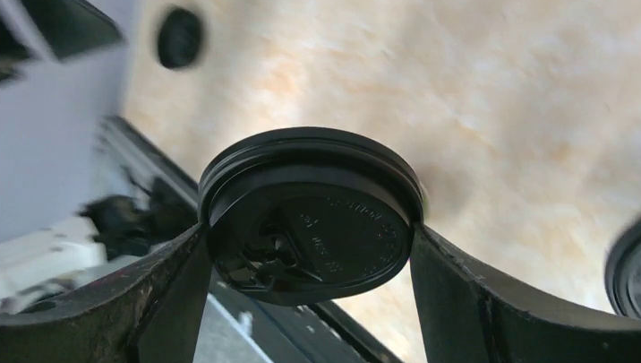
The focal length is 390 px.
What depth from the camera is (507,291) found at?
8.3cm

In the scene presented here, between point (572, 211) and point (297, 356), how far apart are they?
38.3cm

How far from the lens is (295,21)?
18.47 inches

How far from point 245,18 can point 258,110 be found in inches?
4.90

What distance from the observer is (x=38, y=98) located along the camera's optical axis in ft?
2.228

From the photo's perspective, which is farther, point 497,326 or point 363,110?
point 363,110

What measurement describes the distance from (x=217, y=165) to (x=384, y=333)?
382mm

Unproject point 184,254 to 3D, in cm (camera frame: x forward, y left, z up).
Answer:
(11.1, 3.9, -2.1)

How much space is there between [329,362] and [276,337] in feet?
0.289

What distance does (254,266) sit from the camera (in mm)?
146

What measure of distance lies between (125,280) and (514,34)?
0.356 meters

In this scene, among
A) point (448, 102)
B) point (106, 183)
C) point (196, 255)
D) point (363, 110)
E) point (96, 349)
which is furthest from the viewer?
point (106, 183)

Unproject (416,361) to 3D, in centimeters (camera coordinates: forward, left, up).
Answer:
(42.7, -10.6, -19.9)

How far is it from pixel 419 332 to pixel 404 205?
33.6 centimetres

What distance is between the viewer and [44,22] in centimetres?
23.8

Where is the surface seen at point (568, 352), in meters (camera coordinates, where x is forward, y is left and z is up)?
(0.054, -0.035, -0.024)

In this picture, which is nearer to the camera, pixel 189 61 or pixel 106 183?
pixel 189 61

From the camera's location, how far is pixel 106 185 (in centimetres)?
80.9

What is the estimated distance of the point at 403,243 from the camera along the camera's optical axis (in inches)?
5.48

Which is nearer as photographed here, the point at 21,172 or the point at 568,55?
the point at 568,55

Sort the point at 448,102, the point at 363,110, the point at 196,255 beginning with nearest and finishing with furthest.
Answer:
the point at 196,255
the point at 448,102
the point at 363,110

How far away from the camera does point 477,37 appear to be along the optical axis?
0.350m

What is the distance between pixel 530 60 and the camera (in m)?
0.326
